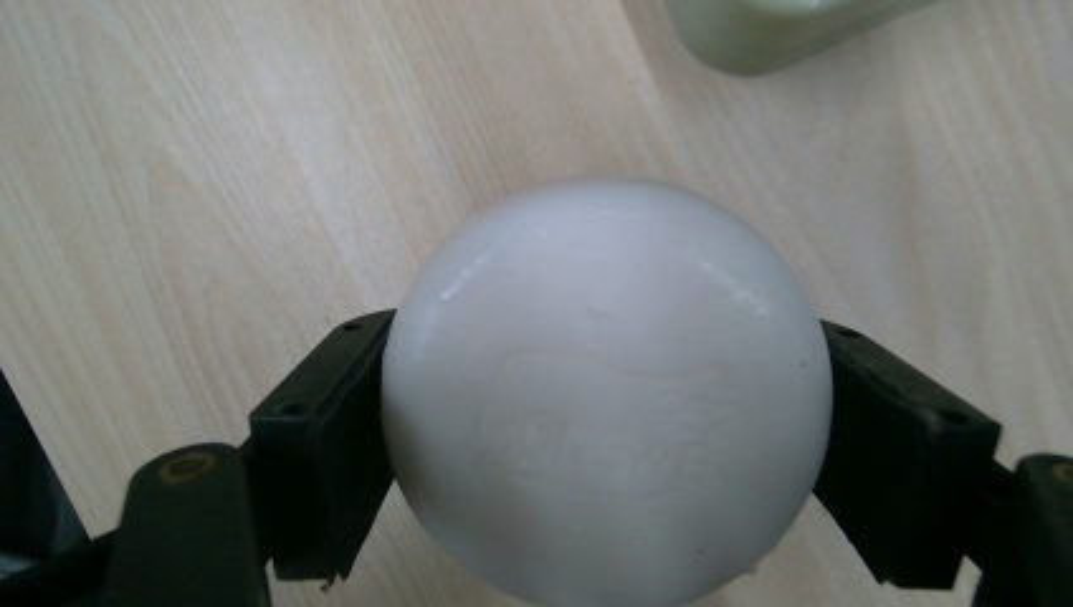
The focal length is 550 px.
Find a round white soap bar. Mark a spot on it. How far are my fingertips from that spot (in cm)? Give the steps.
Where the fingertips would meet: at (579, 335), depth ≈ 11.2 cm
Round white soap bar: at (608, 370), depth ≈ 6.6 cm
Ahead = object depth − fingertip depth = 6.6 − 11.2 = -4.6 cm
Right of the fingertips ≈ 0.0 cm
Down from the fingertips ≈ 0.2 cm
Total distance = √(ahead² + right² + down²) = √((-4.6)² + 0.0² + 0.2²) = 4.6 cm
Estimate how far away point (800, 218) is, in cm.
14.8
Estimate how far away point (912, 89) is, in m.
0.144
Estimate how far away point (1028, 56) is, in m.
0.142
